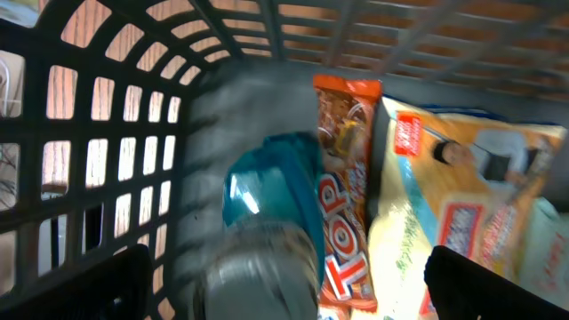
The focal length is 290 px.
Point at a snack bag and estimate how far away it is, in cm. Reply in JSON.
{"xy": [467, 163], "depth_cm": 19.3}
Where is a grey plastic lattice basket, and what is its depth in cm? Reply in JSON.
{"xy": [208, 67], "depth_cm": 21.6}
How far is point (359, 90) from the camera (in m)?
0.213
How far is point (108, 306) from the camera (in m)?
0.078
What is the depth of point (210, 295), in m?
0.066
